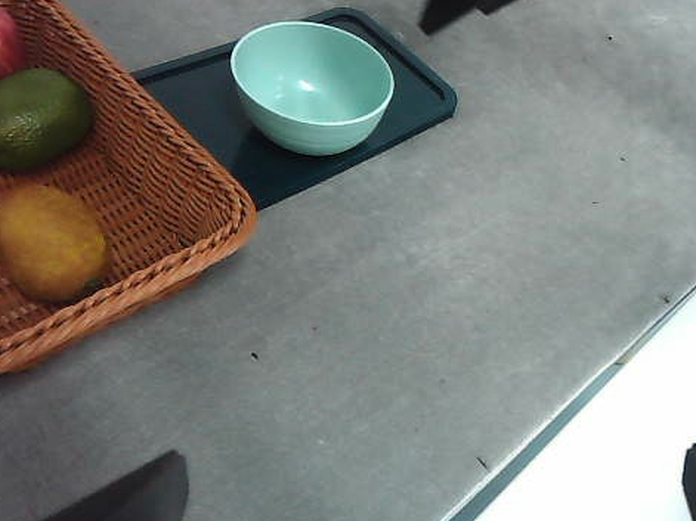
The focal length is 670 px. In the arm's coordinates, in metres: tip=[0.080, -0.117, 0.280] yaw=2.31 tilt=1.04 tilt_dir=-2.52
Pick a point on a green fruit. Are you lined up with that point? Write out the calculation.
Green fruit: at (27, 118)
Going straight down, the gripper lands: below the image
Gap right in the image ≈ -0.223 m
Gap up in the image ≈ 0.295 m
Image right, in the arm's axes = (cos(yaw), sin(yaw)) = (cos(2.31), sin(2.31)) = (-0.674, 0.739)
Image up, in the arm's axes = (-sin(yaw), cos(yaw)) = (-0.739, -0.674)
Move = gap right · image right + gap up · image up = -0.223 · (-0.674, 0.739) + 0.295 · (-0.739, -0.674) = (-0.068, -0.364) m
Target = tip + move = (0.080, -0.117) + (-0.068, -0.364) = (0.012, -0.481) m
Length of the move = √((-0.068)² + (-0.364)²) = 0.370 m
Lined up (within 0.02 m)? 0.370 ≥ 0.02, so no
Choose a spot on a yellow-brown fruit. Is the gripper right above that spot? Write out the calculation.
Yellow-brown fruit: at (50, 239)
Going straight down, the gripper lands: below the image
Gap right in the image ≈ -0.181 m
Gap up in the image ≈ 0.205 m
Image right, in the arm's axes = (cos(yaw), sin(yaw)) = (cos(2.31), sin(2.31)) = (-0.674, 0.739)
Image up, in the arm's axes = (-sin(yaw), cos(yaw)) = (-0.739, -0.674)
Move = gap right · image right + gap up · image up = -0.181 · (-0.674, 0.739) + 0.205 · (-0.739, -0.674) = (-0.030, -0.272) m
Target = tip + move = (0.080, -0.117) + (-0.030, -0.272) = (0.050, -0.389) m
Length of the move = √((-0.030)² + (-0.272)²) = 0.274 m
Lined up (within 0.02 m)? 0.274 ≥ 0.02, so no
